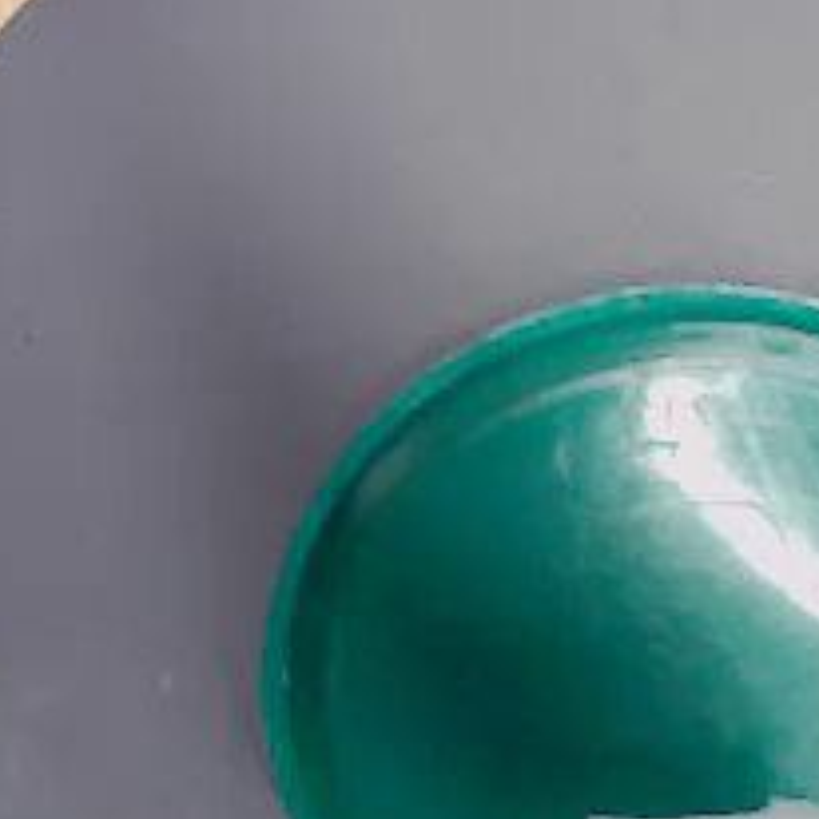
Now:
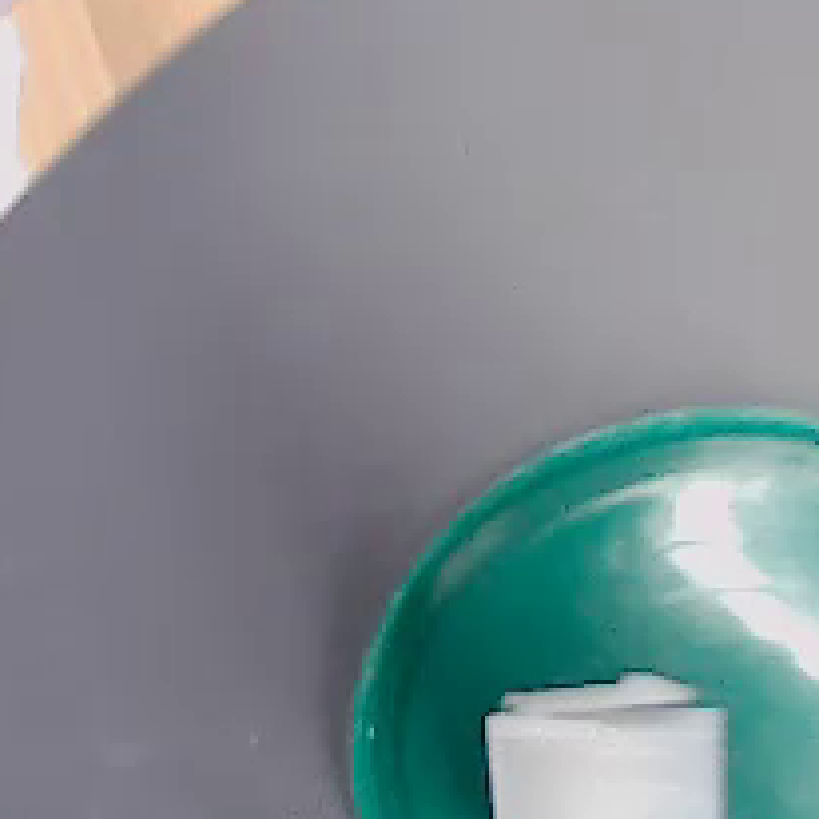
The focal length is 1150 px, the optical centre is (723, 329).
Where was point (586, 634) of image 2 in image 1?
[535, 552]
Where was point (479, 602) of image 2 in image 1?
[410, 510]
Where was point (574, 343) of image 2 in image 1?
[521, 218]
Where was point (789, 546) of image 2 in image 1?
[775, 452]
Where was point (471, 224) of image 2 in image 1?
[406, 89]
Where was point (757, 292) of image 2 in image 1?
[732, 156]
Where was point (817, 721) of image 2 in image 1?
[813, 666]
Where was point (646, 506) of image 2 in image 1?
[604, 400]
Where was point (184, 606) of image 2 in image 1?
[94, 537]
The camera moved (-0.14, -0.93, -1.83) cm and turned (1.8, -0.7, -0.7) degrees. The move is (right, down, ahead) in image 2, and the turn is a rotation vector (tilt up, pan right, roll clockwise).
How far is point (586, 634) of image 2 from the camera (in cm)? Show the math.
Same point in image 1: (535, 552)
Lens distortion: too large to triangulate
Depth ≈ 12.2 cm
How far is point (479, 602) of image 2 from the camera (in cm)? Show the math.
Same point in image 1: (410, 510)
Lens distortion: too large to triangulate
Depth ≈ 12.1 cm
